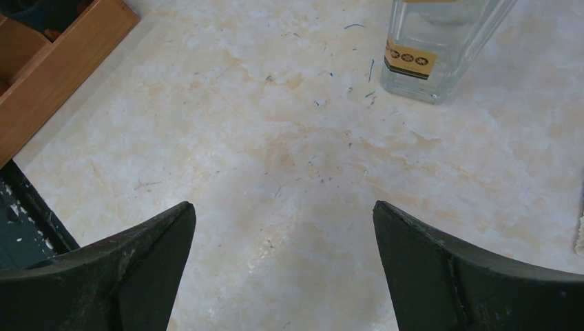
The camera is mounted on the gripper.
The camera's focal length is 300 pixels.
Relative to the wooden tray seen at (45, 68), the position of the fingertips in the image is lower.
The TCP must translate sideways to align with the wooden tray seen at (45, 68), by 26.4 cm left.
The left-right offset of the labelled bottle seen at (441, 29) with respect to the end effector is 9.7 cm right.
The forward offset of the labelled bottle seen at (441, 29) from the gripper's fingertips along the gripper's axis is 10.4 cm.
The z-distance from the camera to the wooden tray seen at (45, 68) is 32.1 cm.
